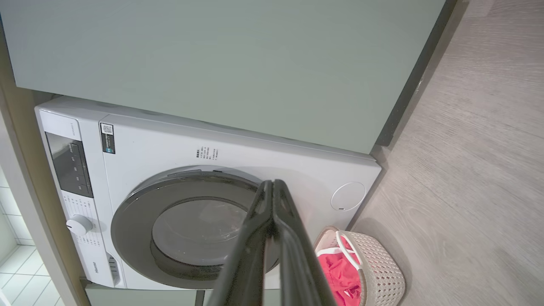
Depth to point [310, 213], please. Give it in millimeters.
Approx. 653 mm.
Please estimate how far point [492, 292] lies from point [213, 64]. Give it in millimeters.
Approx. 674 mm.
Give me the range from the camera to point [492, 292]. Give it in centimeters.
Approx. 34.8 cm.
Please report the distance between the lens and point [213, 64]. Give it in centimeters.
Approx. 41.2 cm.
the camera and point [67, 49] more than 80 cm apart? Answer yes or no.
No.
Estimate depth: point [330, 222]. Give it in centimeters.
Approx. 69.1 cm.
